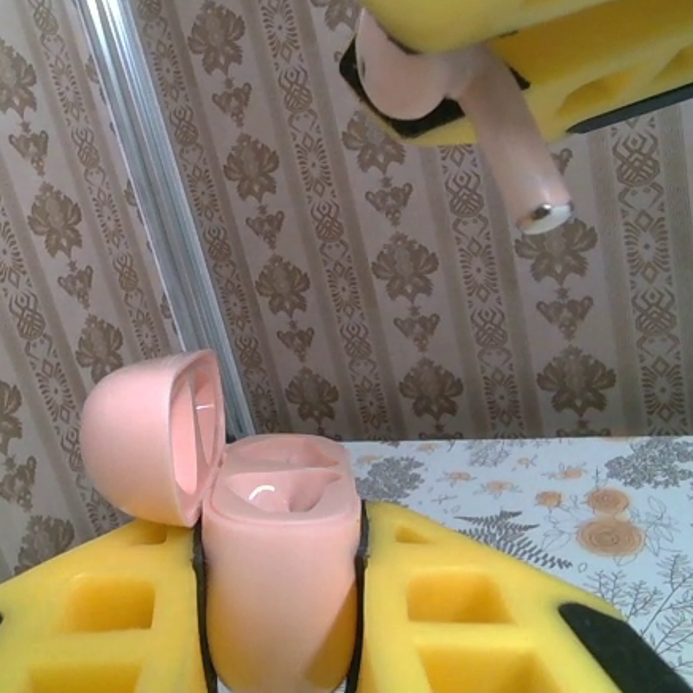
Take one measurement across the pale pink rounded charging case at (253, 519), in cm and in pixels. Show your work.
Actual span ~ 4.4 cm
Edge pixels: (150, 361), (348, 664)
Span in the image = sqrt((348 - 150)**2 + (664 - 361)**2) = 362 px
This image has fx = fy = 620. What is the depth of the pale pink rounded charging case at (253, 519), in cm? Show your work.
Depth = focal length * actual span / span in the image = 620 * 4.4 / 362 = 7.5 cm
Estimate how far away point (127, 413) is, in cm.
7.4
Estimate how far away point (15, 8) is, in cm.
57.8
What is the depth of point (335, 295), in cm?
67.3
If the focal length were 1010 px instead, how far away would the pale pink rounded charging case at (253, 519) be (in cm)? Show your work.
Depth = focal length * actual span / span in the image = 1010 * 4.4 / 362 = 12.3 cm
